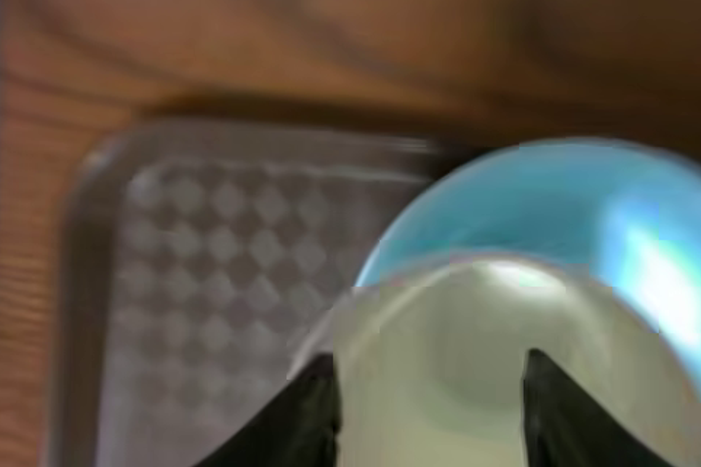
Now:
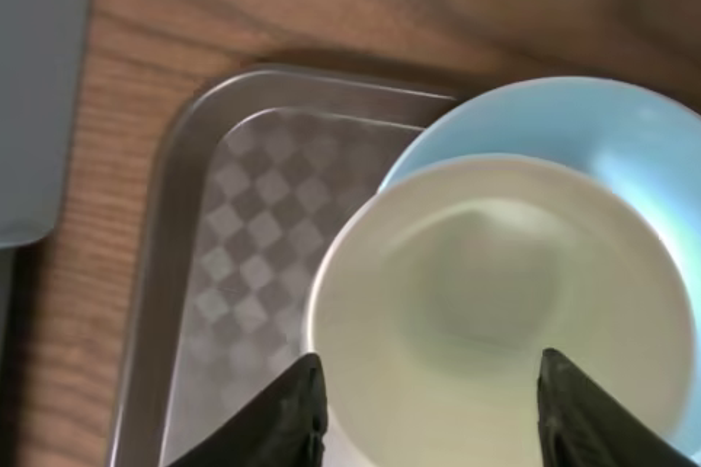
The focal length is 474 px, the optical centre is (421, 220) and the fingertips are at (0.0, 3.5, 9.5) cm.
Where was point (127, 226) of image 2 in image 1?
[44, 287]
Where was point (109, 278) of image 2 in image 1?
[34, 342]
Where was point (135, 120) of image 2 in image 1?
[47, 177]
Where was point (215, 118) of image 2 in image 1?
[114, 177]
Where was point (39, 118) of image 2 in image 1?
out of view
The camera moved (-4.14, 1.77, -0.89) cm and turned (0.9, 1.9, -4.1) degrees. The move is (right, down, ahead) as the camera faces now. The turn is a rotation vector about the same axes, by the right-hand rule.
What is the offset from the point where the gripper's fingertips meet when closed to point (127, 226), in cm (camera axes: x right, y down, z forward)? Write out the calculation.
In image 1: (44, 287)
Lens distortion: small
Corrected for the turn = (44, 287) rotated by (-0.9, -1.9, 4.1) degrees = (13, 268)
Disparity in x = 13 - 127 = -114 px
Pixels from centre = 13 - 421 = -408 px
Depth = (focal length * move right - pixels from centre * move ahead) / disparity = (474 * (-4.14) - (-408) * (-0.89)) / (-114) = (-1962.36 - 363.12) / (-114) = -2325.48 / (-114) = 20.4 cm
Right of the camera ≈ -12.8 cm
Down from the camera ≈ 0.2 cm
Offset = (right, down, depth) - fingertips = (-12.8, 0.2, 20.4) - (0.0, 3.5, 9.5) = (-12.8, -3.3, 10.9) cm
Between the fingers? no
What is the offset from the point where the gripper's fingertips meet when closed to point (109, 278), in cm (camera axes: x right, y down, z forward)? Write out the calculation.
In image 1: (34, 342)
Lens distortion: small
Corrected for the turn = (34, 342) rotated by (-0.9, -1.9, 4.1) degrees = (-3, 324)
Disparity in x = -3 - 109 = -112 px
Pixels from centre = -3 - 421 = -424 px
Depth = (focal length * move right - pixels from centre * move ahead) / disparity = (474 * (-4.14) - (-424) * (-0.89)) / (-112) = (-1962.36 - 377.36) / (-112) = -2339.72 / (-112) = 20.9 cm
Right of the camera = (x - centre x) * depth / focal length = (109 - 421) * 20.9 / 474 = -13.8 cm
Down from the camera = (y - centre y) * depth / focal length = (278 - 220) * 20.9 / 474 = 2.6 cm
Offset = (right, down, depth) - fingertips = (-13.8, 2.6, 20.9) - (0.0, 3.5, 9.5) = (-13.8, -0.9, 11.4) cm
Between the fingers? no
